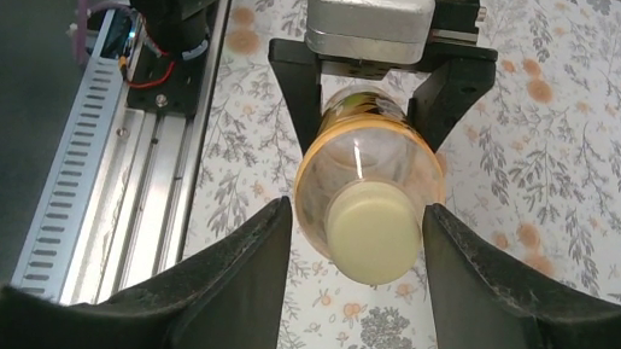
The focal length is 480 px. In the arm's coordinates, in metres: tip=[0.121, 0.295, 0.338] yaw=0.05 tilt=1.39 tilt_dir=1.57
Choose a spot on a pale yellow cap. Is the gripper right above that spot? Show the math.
Pale yellow cap: pixel (378, 232)
Where the gripper would land: (356, 212)
Error right in the image ≈ 0.007 m
Error up in the image ≈ -0.006 m
Image right, in the arm's axes = (cos(yaw), sin(yaw)) = (cos(0.05), sin(0.05)) = (0.999, 0.050)
Image up, in the arm's axes = (-sin(yaw), cos(yaw)) = (-0.050, 0.999)
Move = error right · image right + error up · image up = 0.007 · (0.999, 0.050) + (-0.006) · (-0.050, 0.999) = (0.007, -0.006) m
Goal = tip + move = (0.121, 0.295) + (0.007, -0.006) = (0.128, 0.289) m
Length of the move = √(0.007² + (-0.006)²) = 0.009 m
Lined up (within 0.02 m)? 0.009 < 0.02, so yes
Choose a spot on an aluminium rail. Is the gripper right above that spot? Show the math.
Aluminium rail: pixel (130, 166)
Where the gripper would land: (356, 212)
Error right in the image ≈ -0.148 m
Error up in the image ≈ 0.163 m
Image right, in the arm's axes = (cos(yaw), sin(yaw)) = (cos(0.05), sin(0.05)) = (0.999, 0.050)
Image up, in the arm's axes = (-sin(yaw), cos(yaw)) = (-0.050, 0.999)
Move = error right · image right + error up · image up = -0.148 · (0.999, 0.050) + 0.163 · (-0.050, 0.999) = (-0.156, 0.155) m
Goal = tip + move = (0.121, 0.295) + (-0.156, 0.155) = (-0.035, 0.450) m
Length of the move = √((-0.156)² + 0.155²) = 0.220 m
Lined up (within 0.02 m)? 0.220 ≥ 0.02, so no
